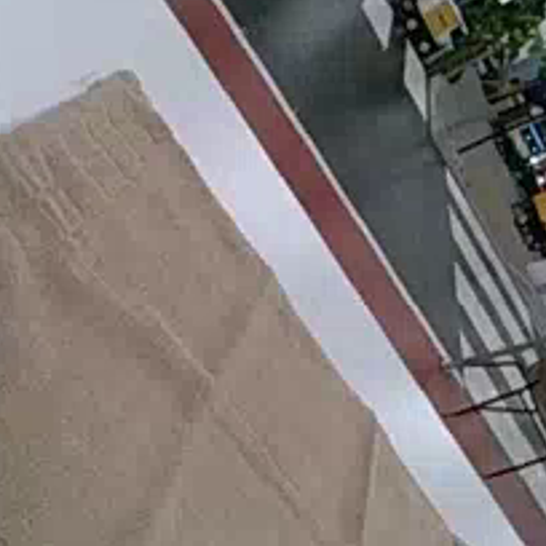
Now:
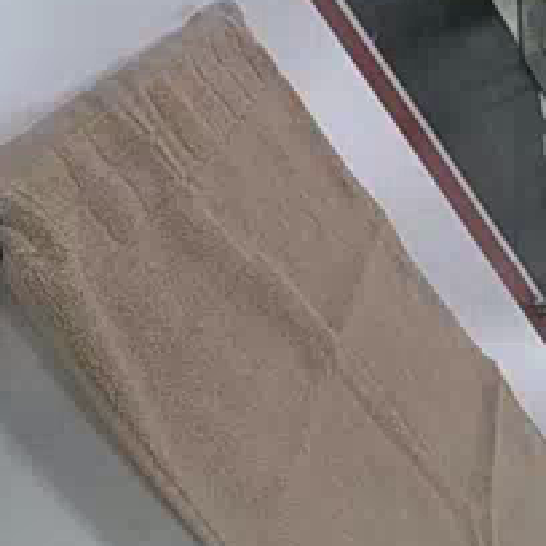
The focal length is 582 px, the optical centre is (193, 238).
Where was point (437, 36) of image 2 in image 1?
[353, 110]
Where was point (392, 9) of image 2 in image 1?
[311, 84]
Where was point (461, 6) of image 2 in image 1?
[375, 86]
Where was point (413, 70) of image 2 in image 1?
[330, 141]
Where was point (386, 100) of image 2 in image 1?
[305, 167]
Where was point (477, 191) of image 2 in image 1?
[389, 256]
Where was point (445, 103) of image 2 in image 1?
[360, 172]
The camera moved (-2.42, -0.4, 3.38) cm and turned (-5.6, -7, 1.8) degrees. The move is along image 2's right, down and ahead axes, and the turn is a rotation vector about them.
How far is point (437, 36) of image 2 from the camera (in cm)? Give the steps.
Same point in image 1: (353, 110)
Lens distortion: small
Corrected for the turn = (353, 110) rotated by (5.6, 7, -1.8) degrees = (433, 35)
Disparity in x = 433 - 437 = -4 px, too small to triangulate
Estimated depth ≈ 392.9 cm
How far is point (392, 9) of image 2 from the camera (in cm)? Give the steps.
Same point in image 1: (311, 84)
Lens distortion: small
Corrected for the turn = (311, 84) rotated by (5.6, 7, -1.8) degrees = (386, 10)
Disparity in x = 386 - 392 = -6 px, too small to triangulate
Estimated depth ≈ 344.8 cm
